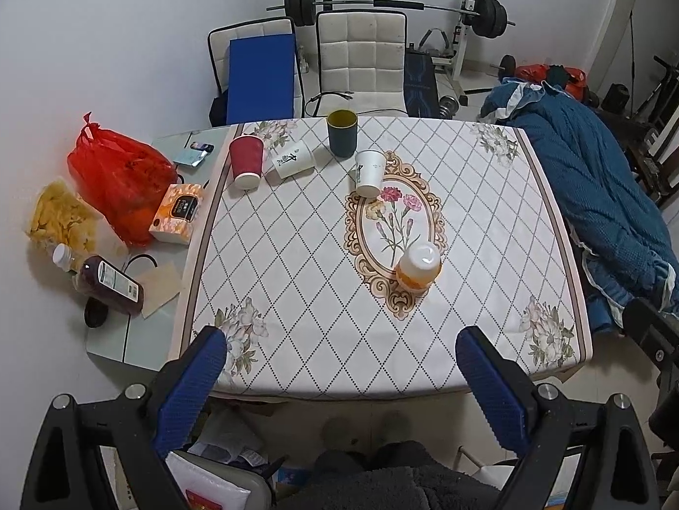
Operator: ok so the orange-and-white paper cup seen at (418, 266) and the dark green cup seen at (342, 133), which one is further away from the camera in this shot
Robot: dark green cup
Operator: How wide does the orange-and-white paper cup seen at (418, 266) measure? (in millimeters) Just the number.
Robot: 70
